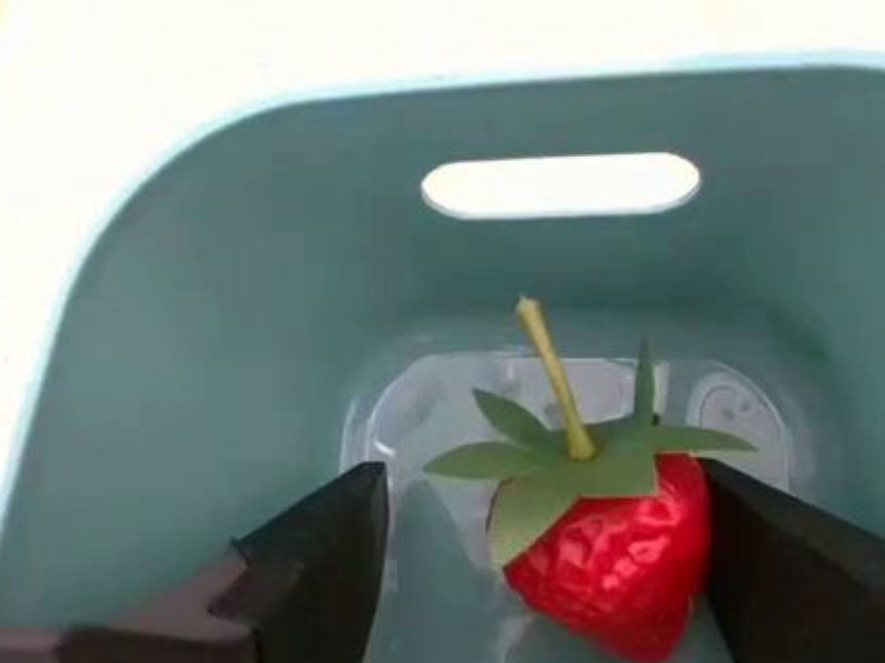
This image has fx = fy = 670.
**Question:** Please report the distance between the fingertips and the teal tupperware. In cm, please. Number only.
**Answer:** 5.2

